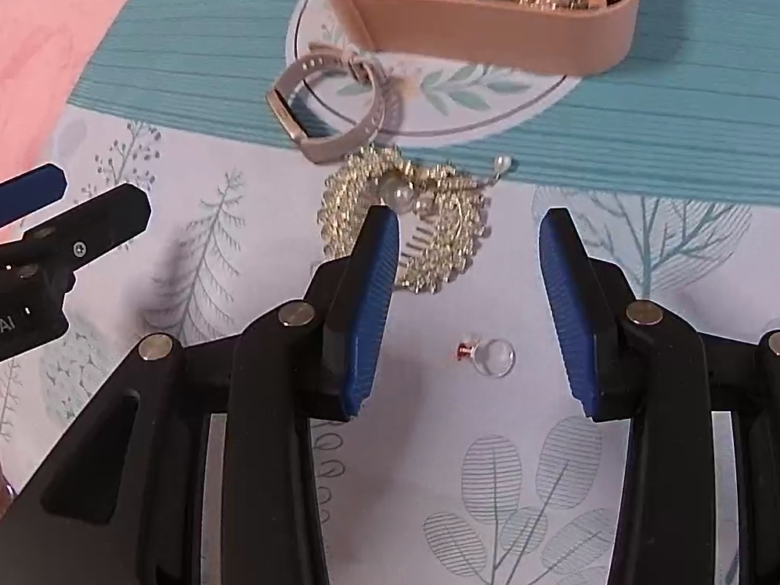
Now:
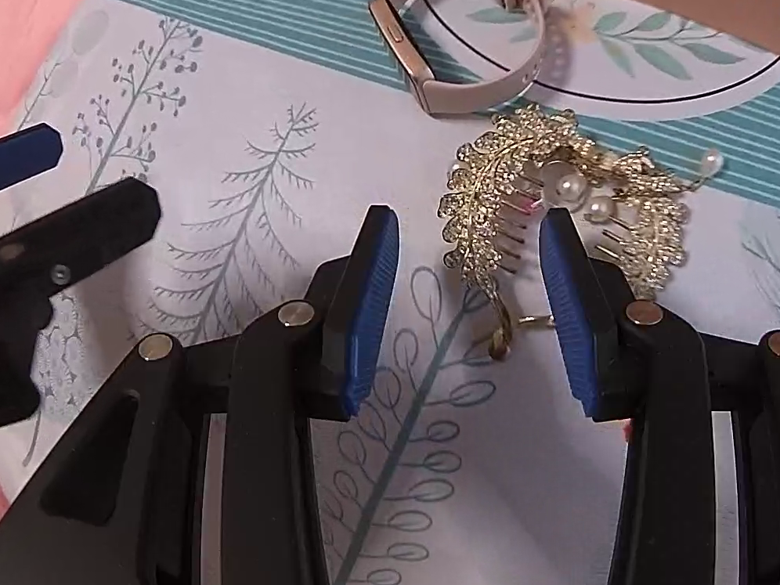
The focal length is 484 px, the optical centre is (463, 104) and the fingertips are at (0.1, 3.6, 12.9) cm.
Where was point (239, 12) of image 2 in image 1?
[183, 111]
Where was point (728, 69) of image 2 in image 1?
[519, 95]
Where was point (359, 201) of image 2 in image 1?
[273, 226]
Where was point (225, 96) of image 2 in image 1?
[180, 172]
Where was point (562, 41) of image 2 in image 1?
[398, 98]
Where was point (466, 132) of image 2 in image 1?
[333, 170]
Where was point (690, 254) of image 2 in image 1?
[492, 229]
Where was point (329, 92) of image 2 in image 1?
[250, 159]
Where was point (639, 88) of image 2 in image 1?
[451, 121]
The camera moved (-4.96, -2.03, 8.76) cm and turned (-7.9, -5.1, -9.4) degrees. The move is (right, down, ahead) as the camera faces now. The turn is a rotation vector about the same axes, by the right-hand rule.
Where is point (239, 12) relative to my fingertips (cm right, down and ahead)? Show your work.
Same point in image 1: (183, 111)
Lens distortion: too large to triangulate
Estimated depth ≈ 20.9 cm
Right of the camera ≈ -10.6 cm
Down from the camera ≈ -4.4 cm
From the fingertips = (right, down, depth) - fingertips = (-10.6, -4.4, 20.9) - (0.1, 3.6, 12.9) = (-10.7, -8.0, 8.0) cm
Would closing now pinch that exact spot? no
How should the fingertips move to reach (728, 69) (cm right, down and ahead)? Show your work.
Same point in image 1: (519, 95)
Lens distortion: too large to triangulate
Estimated depth ≈ 17.7 cm
Right of the camera ≈ 10.9 cm
Down from the camera ≈ -1.5 cm
From the fingertips = (right, down, depth) - fingertips = (10.9, -1.5, 17.7) - (0.1, 3.6, 12.9) = (10.8, -5.1, 4.8) cm
Would closing now pinch that exact spot? no
